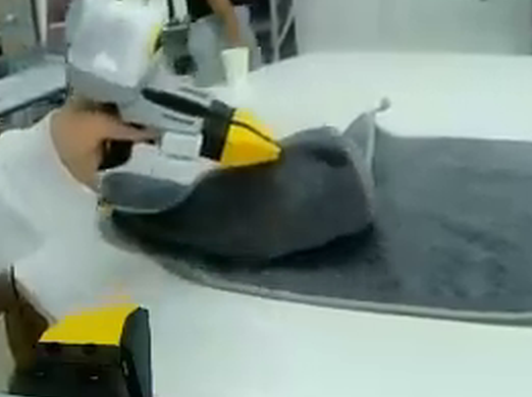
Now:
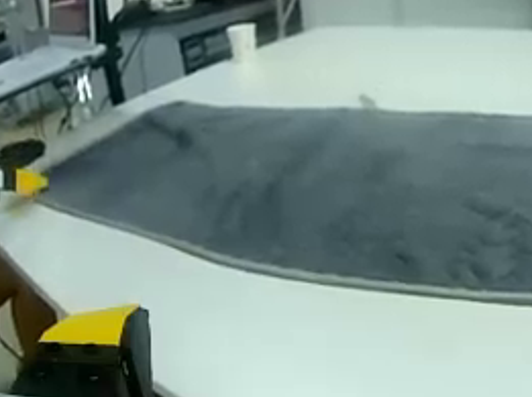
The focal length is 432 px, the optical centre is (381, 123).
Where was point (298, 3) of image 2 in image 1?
[293, 26]
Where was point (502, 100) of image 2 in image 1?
[489, 126]
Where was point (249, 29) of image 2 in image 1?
[243, 53]
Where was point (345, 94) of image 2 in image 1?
[338, 118]
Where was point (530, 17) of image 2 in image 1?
[523, 42]
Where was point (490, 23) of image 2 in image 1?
[482, 47]
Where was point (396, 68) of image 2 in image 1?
[387, 93]
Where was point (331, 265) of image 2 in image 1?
[318, 285]
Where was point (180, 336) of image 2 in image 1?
[173, 350]
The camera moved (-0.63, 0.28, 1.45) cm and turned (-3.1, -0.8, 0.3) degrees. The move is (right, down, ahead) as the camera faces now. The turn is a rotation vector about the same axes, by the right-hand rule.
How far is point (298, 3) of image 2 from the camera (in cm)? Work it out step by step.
Same point in image 1: (293, 26)
Lens distortion: too large to triangulate
Depth ≈ 304.9 cm
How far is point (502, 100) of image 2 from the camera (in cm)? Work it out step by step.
Same point in image 1: (489, 126)
Lens distortion: small
With the camera's turn undone = (489, 126) rotated by (3.1, 0.8, -0.3) degrees = (496, 102)
Shift in x = 496 − 502 = -6 px, too small to triangulate
Depth ≈ 62.9 cm
